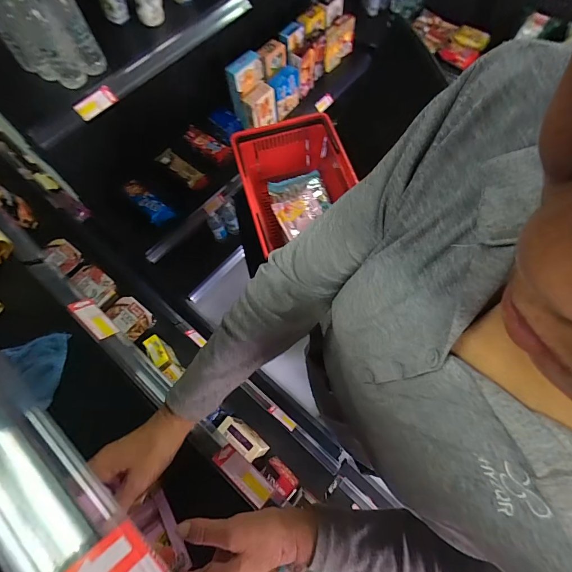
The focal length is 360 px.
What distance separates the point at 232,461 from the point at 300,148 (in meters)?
1.016

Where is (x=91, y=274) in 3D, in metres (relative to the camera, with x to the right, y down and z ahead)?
(-0.637, -0.038, 1.172)

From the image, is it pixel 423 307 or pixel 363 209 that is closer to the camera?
pixel 423 307

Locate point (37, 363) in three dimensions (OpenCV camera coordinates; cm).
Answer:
(-37.8, 11.8, 54.5)

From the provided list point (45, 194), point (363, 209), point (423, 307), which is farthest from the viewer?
point (45, 194)

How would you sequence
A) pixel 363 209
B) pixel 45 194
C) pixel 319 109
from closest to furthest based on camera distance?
pixel 363 209 < pixel 45 194 < pixel 319 109

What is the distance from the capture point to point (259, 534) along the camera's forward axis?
1.148 ft

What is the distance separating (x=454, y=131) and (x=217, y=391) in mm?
352

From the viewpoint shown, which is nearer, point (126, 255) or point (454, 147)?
point (454, 147)

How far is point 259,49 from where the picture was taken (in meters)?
1.315

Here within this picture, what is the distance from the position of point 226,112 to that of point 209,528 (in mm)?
1348

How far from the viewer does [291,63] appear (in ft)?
4.579

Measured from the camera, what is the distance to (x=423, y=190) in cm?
25.4

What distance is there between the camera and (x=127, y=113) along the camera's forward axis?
1.174 m

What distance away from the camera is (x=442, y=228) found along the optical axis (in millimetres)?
246

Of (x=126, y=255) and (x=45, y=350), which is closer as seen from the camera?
(x=45, y=350)

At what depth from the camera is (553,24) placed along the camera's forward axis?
1.499m

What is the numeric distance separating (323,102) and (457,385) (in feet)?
5.220

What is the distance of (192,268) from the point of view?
5.389 ft

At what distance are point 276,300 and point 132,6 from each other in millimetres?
868

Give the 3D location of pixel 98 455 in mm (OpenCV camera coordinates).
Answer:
(-207, 187, 396)

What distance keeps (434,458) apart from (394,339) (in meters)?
0.098

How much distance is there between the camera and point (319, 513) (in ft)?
1.304
